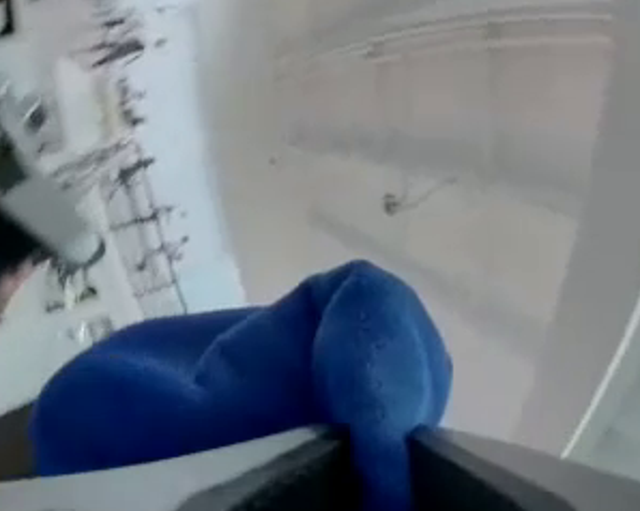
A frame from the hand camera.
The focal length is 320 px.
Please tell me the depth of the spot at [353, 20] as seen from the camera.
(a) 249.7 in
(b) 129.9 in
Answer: b
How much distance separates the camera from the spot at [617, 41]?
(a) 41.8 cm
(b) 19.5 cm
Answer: a
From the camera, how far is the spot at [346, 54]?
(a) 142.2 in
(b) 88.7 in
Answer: a
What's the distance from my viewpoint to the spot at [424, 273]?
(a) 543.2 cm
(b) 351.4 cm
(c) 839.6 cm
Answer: b
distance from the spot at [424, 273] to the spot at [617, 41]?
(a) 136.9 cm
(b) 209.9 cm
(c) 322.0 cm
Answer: c
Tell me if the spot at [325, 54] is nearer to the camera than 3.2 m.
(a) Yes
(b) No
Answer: b
